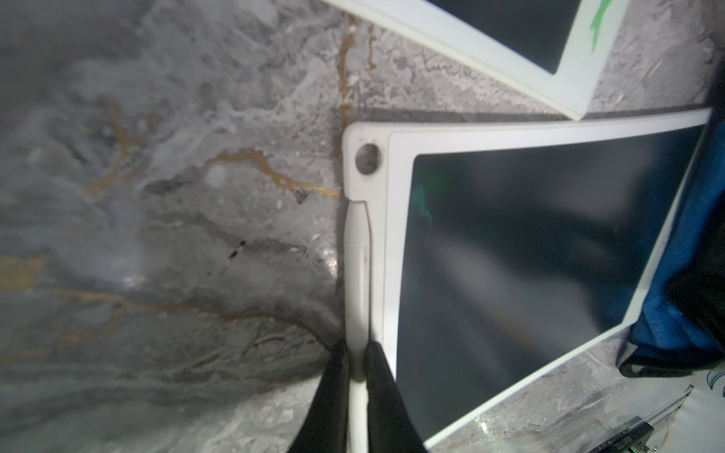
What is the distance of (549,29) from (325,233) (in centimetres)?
8.8

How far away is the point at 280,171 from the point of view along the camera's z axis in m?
0.062

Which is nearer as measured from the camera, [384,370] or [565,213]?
[384,370]

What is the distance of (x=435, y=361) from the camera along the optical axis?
0.358 ft

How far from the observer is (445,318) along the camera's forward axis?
0.102 metres

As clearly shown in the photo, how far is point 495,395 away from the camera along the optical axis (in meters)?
0.145

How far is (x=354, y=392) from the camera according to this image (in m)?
0.093

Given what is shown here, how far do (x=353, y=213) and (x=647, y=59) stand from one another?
13.9 centimetres

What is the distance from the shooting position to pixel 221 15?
1.91 inches

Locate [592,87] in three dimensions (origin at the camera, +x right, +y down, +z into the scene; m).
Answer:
(0.087, -0.045, 0.094)

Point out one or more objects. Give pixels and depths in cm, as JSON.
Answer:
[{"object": "tablet", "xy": [529, 254], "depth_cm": 10.9}]

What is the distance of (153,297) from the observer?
0.061m

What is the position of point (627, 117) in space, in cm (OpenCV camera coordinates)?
(11.8, -4.0, 11.0)

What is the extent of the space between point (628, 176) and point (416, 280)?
0.119 meters

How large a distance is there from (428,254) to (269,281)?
0.052 m

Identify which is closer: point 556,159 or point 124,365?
point 124,365

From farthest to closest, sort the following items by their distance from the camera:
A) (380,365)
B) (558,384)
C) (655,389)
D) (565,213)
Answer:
1. (655,389)
2. (558,384)
3. (565,213)
4. (380,365)

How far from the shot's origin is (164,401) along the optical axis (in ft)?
0.232
